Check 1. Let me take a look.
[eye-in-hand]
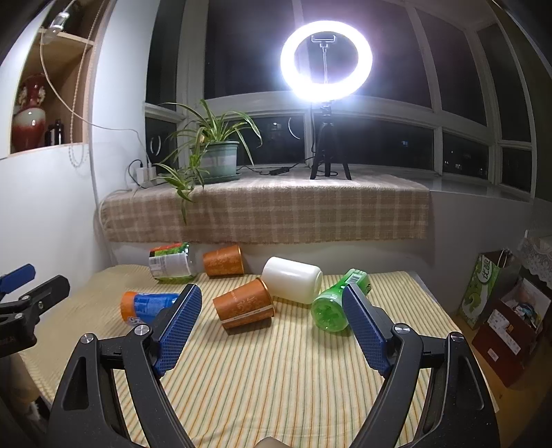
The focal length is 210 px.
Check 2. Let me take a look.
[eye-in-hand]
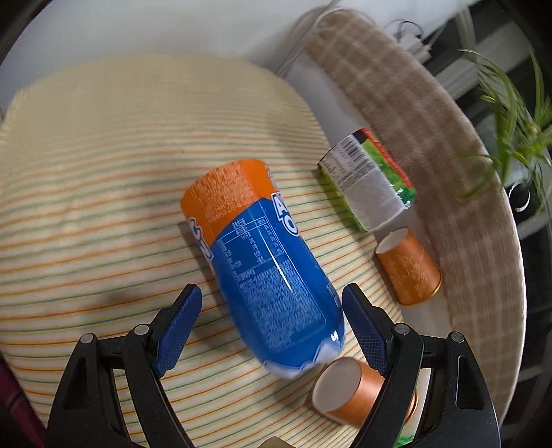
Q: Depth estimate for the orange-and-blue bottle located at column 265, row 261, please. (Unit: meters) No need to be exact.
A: roughly 0.10m
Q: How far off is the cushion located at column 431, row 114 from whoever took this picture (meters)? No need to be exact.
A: roughly 0.18m
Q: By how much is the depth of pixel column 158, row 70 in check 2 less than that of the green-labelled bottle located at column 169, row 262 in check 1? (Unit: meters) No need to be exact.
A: 0.23m
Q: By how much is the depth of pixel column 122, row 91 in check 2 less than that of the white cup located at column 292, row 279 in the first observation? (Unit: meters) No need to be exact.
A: 0.20m
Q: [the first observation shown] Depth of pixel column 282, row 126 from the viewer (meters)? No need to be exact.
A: roughly 1.11m
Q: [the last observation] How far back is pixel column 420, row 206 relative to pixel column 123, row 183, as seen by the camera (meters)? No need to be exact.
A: roughly 0.10m
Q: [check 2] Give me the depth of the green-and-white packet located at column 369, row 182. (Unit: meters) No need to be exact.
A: roughly 0.19m
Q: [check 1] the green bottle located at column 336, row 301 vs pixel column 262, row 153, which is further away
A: pixel column 262, row 153
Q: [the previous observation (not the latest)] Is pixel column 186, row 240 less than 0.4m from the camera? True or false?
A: false
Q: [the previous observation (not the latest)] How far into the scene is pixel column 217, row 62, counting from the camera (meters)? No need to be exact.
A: roughly 0.97m
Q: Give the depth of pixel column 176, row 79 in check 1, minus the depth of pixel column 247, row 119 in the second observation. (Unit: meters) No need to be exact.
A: 0.73m
